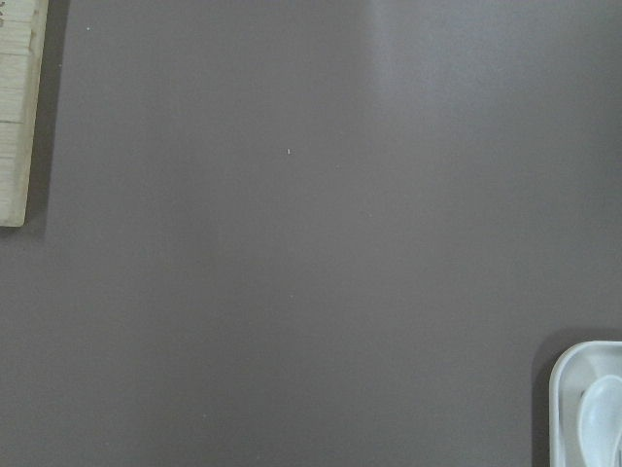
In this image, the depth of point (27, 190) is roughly 29 cm.
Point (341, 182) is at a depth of 32 cm.
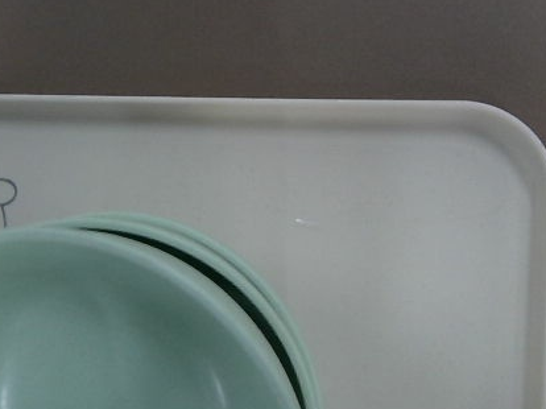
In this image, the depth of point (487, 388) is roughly 24 cm.
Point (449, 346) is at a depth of 24 cm.
